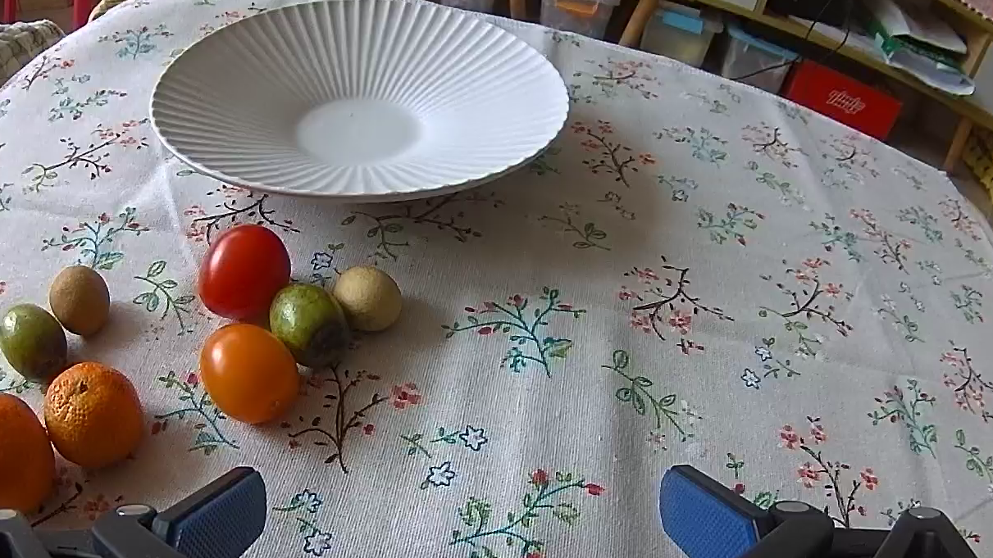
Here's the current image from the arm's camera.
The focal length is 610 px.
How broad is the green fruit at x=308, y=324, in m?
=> 0.032 m
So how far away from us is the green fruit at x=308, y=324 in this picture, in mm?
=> 205 mm
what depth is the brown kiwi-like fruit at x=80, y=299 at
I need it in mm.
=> 204 mm
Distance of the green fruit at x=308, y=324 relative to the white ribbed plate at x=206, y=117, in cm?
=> 13.9 cm
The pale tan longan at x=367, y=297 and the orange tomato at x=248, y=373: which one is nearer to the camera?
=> the orange tomato
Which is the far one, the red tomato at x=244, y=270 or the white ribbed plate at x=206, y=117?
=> the white ribbed plate
